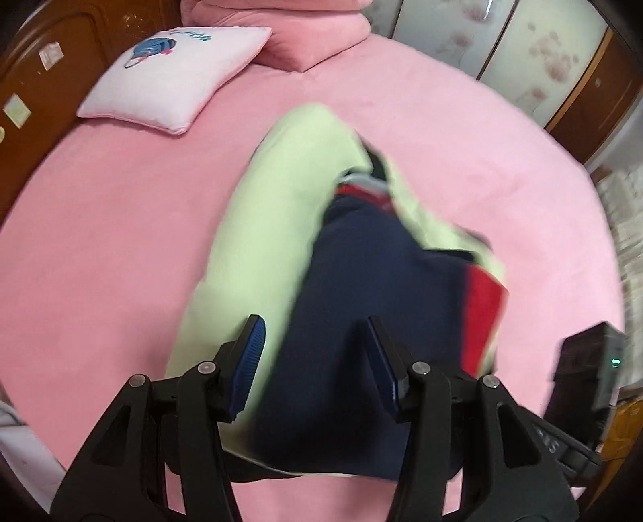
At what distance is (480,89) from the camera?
0.846 meters

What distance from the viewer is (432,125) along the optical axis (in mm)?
553

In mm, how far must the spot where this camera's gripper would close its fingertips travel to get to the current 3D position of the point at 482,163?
656

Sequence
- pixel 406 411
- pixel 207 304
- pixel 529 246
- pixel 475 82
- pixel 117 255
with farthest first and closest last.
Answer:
pixel 475 82 → pixel 529 246 → pixel 117 255 → pixel 207 304 → pixel 406 411

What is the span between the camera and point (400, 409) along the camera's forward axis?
0.206 ft

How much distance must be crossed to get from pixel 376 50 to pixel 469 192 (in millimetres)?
839

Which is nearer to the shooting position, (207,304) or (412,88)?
(207,304)

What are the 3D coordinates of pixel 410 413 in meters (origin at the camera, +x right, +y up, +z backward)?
(0.029, -0.049, -0.062)

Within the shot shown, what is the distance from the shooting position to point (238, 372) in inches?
2.85

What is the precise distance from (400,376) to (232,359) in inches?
2.27

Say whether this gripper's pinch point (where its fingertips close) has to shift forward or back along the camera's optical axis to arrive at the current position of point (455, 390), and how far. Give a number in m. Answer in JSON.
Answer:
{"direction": "back", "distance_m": 0.065}

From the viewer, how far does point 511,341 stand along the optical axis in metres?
0.340

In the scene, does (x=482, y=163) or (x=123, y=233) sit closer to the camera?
(x=123, y=233)

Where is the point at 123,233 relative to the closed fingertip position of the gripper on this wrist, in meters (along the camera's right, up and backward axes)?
(-0.295, 0.070, -0.157)

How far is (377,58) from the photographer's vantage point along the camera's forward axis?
72.7 centimetres

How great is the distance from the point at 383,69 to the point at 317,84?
0.340m

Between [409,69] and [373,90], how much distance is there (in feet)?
1.217

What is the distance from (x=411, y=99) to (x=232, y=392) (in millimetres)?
807

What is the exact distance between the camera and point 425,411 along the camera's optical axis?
0.054 metres

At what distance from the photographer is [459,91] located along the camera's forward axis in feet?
2.436

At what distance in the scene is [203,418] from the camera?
50 millimetres

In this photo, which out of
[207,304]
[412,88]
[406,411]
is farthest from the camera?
[412,88]

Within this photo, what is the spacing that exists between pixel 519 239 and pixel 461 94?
70.8 centimetres

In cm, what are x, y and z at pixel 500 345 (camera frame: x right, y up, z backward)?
(32.7, -16.1, -33.4)

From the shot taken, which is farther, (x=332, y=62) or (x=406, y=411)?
(x=332, y=62)

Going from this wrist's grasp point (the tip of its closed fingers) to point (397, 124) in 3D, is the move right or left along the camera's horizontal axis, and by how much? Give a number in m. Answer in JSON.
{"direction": "right", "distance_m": 0.193}

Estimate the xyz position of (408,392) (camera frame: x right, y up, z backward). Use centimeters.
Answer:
(2.9, -4.5, -6.8)
